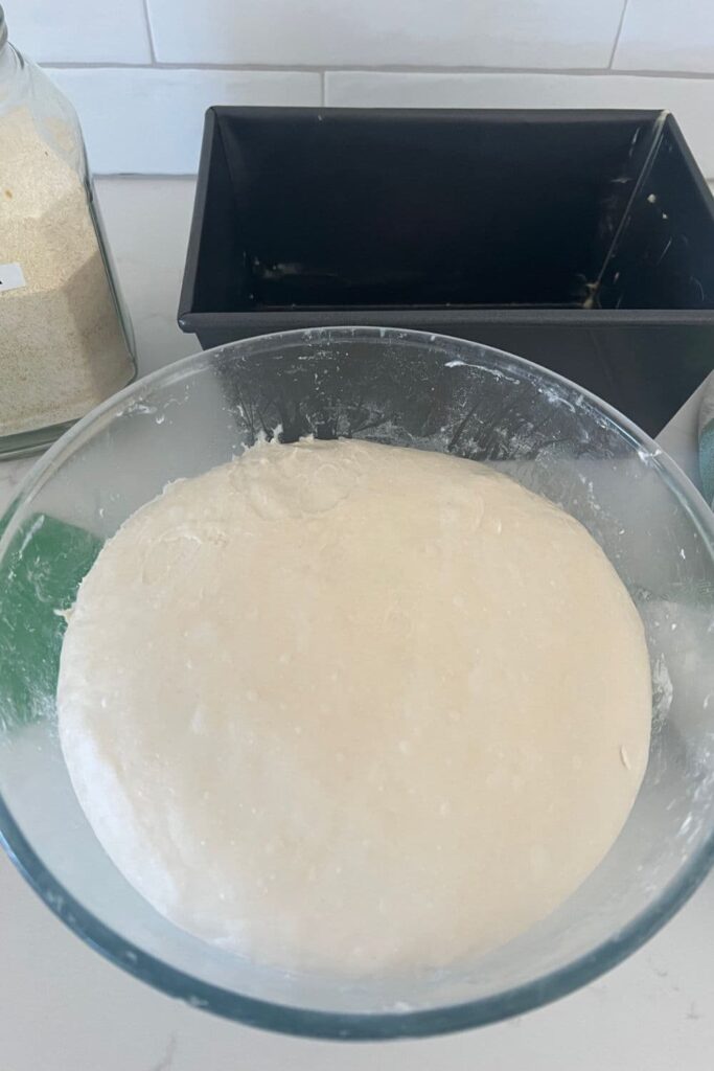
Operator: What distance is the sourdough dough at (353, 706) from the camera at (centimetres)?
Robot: roughly 40.2 centimetres
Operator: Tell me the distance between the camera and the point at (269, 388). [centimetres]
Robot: roughly 48.8 centimetres
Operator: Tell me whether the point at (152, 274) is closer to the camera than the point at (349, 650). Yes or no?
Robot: no
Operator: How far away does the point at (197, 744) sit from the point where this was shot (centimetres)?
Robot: roughly 40.2 centimetres
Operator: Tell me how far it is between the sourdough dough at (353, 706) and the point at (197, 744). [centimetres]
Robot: roughly 5.4 centimetres
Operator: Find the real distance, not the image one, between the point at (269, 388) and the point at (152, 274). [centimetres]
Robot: roughly 15.1 centimetres
